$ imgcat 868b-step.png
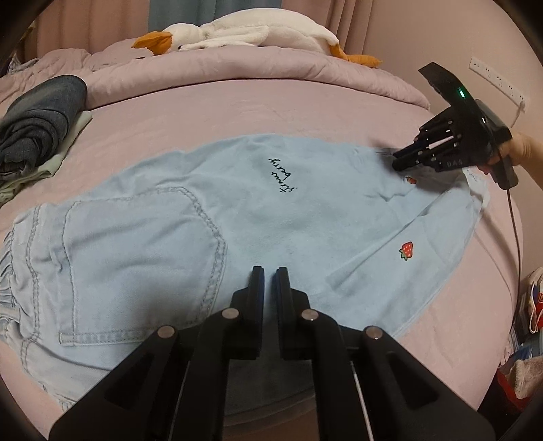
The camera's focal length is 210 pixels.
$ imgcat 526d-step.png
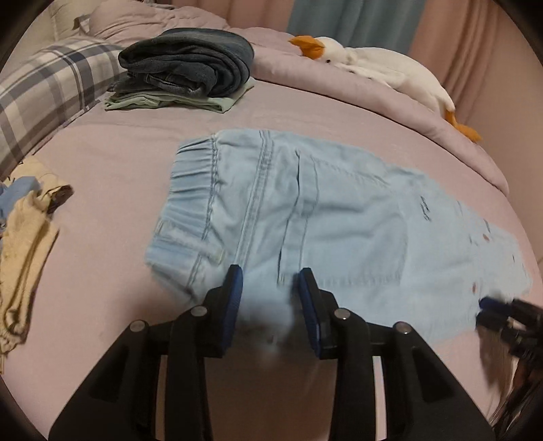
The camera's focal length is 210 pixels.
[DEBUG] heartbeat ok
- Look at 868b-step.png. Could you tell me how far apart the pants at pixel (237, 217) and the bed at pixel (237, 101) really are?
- 23.2 centimetres
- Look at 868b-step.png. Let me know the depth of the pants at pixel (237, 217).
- 14.4 centimetres
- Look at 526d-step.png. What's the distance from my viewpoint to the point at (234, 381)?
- 8.4 centimetres
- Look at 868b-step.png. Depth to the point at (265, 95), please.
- 30.8 centimetres
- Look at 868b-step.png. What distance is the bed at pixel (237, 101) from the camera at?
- 28.1 centimetres
